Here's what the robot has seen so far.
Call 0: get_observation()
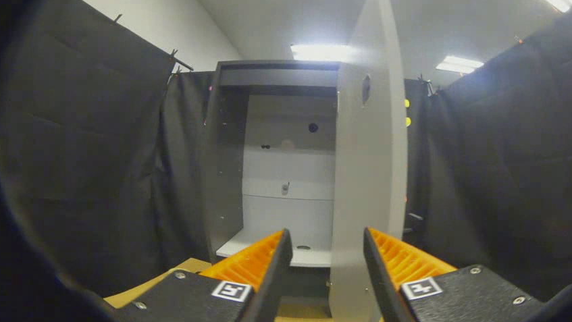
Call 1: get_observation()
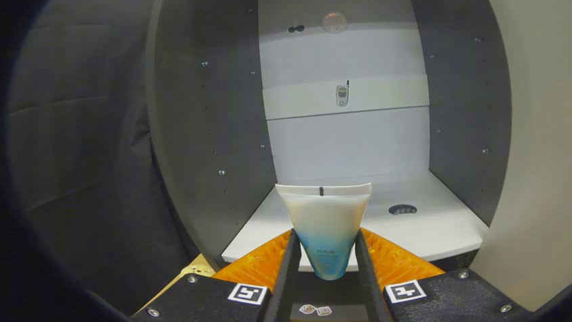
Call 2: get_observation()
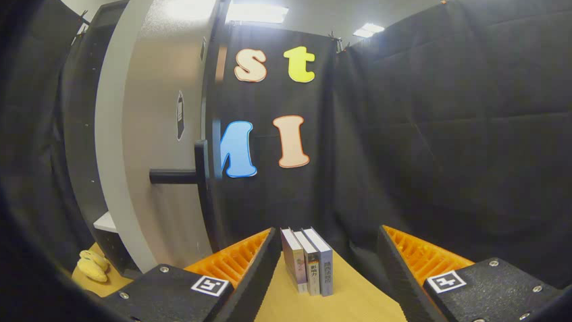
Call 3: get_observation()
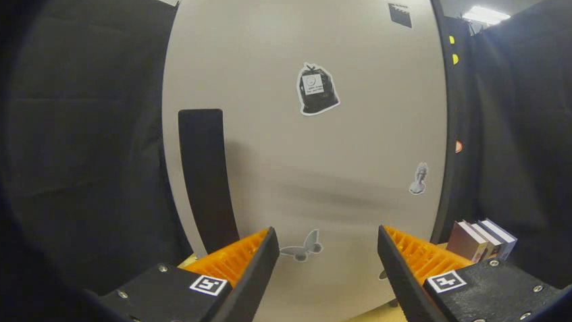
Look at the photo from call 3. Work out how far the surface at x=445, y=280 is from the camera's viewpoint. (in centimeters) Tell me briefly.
The depth is 6.0 centimeters.
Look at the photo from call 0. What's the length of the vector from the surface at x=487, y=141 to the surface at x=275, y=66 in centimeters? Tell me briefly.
It's about 104.1 centimeters.
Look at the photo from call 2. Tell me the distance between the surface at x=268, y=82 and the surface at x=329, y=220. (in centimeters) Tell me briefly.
Around 100.8 centimeters, point to point.
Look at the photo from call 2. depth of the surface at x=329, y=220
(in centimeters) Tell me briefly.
Maybe 126.8 centimeters.
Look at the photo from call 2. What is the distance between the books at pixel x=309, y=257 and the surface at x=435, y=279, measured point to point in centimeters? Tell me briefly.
They're about 50.1 centimeters apart.
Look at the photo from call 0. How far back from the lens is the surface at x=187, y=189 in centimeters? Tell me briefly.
The camera is 109.0 centimeters from the surface at x=187, y=189.
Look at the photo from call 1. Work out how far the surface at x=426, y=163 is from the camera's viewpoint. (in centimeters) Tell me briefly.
Approximately 39.0 centimeters.
